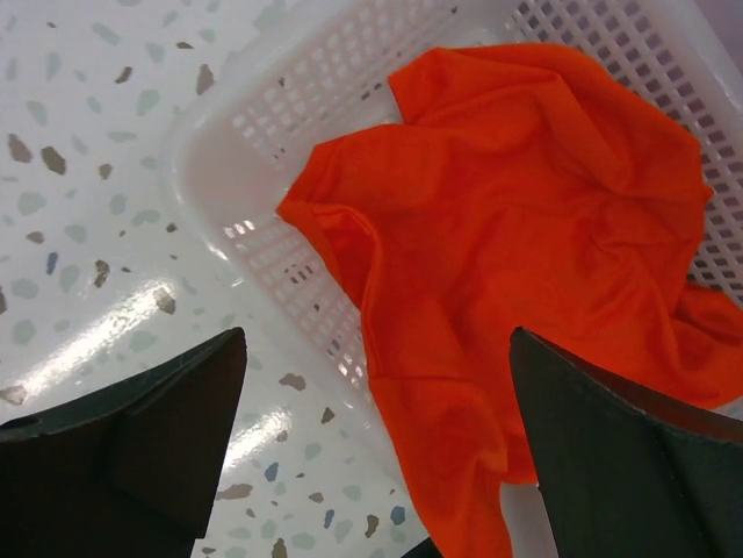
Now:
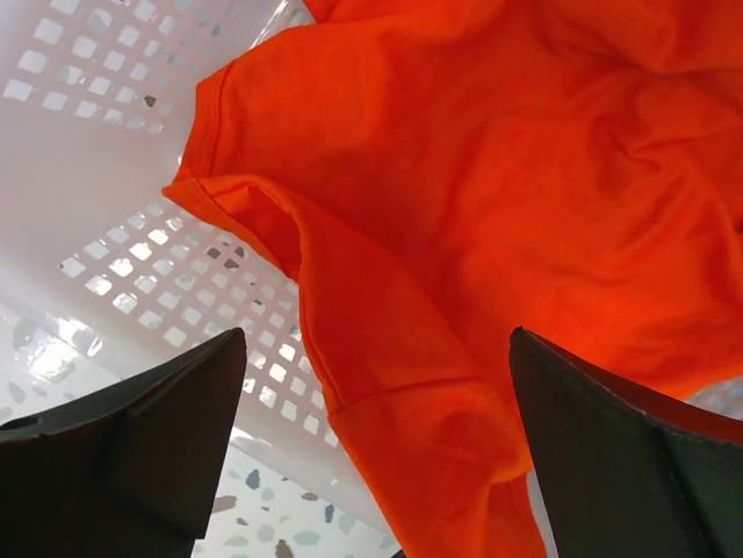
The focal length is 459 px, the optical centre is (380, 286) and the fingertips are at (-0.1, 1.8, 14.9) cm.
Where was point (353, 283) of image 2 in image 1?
[400, 293]
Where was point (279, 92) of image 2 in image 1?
[370, 161]
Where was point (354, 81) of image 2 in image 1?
[422, 165]
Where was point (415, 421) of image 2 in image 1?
[427, 403]
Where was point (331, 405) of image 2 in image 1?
[373, 371]
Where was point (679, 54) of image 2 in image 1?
[632, 185]
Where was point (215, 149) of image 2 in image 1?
[315, 188]
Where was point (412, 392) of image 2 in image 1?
[429, 381]
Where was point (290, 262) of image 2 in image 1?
[349, 279]
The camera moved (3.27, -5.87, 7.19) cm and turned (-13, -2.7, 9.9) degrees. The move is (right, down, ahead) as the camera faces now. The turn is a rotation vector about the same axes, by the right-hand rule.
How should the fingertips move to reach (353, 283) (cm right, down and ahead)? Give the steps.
Match in image 1: (400, 293)
Lens distortion: small
Without the rotation = (400, 293) rotated by (13, 2.7, -9.9) degrees = (414, 182)
Shift in y = 182 - 283 = -101 px
Pixels from centre = 182 - 286 = -104 px
Depth = (focal length * move down - pixels from centre * move ahead) / shift = (459 * (-5.87) - (-104) * 7.19) / (-101) = (-2694.33 - (-747.76)) / (-101) = -1946.57 / (-101) = 19.3 cm
Right of the camera = (x - centre x) * depth / focal length = (353 - 380) * 19.3 / 459 = -1.1 cm
Down from the camera = (y - centre y) * depth / focal length = (283 - 286) * 19.3 / 459 = -0.1 cm
Offset = (right, down, depth) - fingertips = (-1.1, -0.1, 19.3) - (-0.1, 1.8, 14.9) = (-1.0, -1.9, 4.4) cm
Would closing now pinch that exact spot? no
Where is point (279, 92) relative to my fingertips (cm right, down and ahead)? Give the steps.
Match in image 1: (370, 161)
Lens distortion: small
Without the rotation = (370, 161) rotated by (13, 2.7, -9.9) degrees = (359, 42)
Shift in x = 359 - 279 = 80 px
Pixels from centre = 359 - 380 = -21 px
Depth = (focal length * move right - pixels from centre * move ahead) / shift = (459 * 3.27 - (-21) * 7.19) / 80 = (1500.93 - (-150.99)) / 80 = 1651.92 / 80 = 20.6 cm
Right of the camera = (x - centre x) * depth / focal length = (279 - 380) * 20.6 / 459 = -4.5 cm
Down from the camera = (y - centre y) * depth / focal length = (92 - 286) * 20.6 / 459 = -8.7 cm
Offset = (right, down, depth) - fingertips = (-4.5, -8.7, 20.6) - (-0.1, 1.8, 14.9) = (-4.4, -10.5, 5.7) cm
Would closing now pinch that exact spot? no
